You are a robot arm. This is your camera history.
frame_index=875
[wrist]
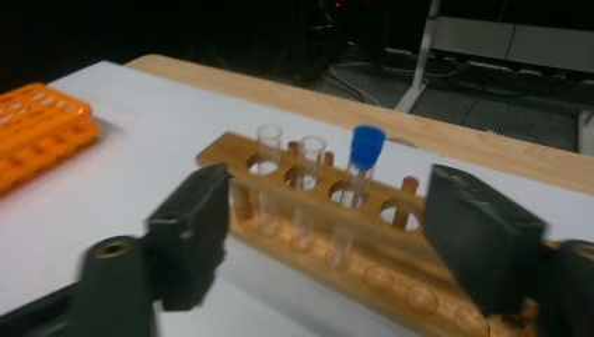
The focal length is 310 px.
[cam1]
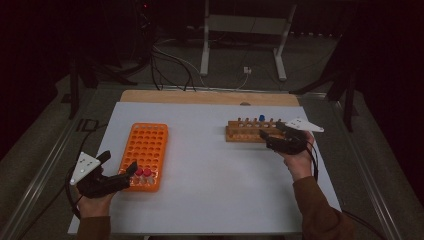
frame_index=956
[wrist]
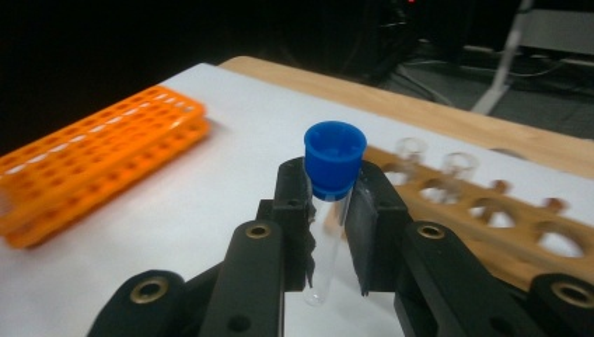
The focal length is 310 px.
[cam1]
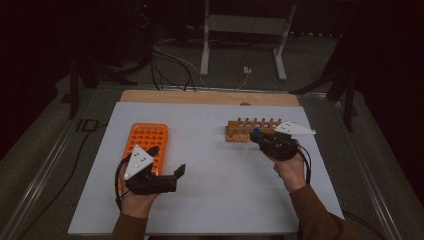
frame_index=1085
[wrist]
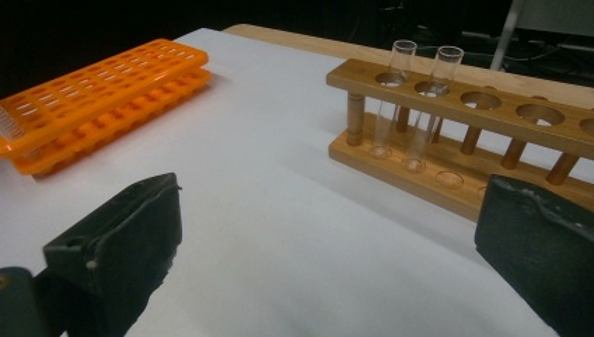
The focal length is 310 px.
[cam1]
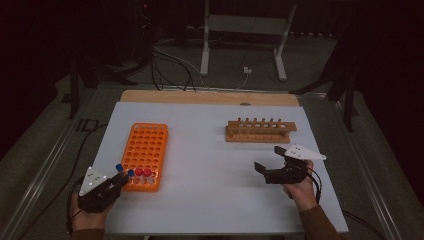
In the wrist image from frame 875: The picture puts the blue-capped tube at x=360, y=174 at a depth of 16.3 cm.
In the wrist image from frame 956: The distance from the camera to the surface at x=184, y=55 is 122.5 cm.
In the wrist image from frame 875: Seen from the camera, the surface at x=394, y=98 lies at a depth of 162.8 cm.
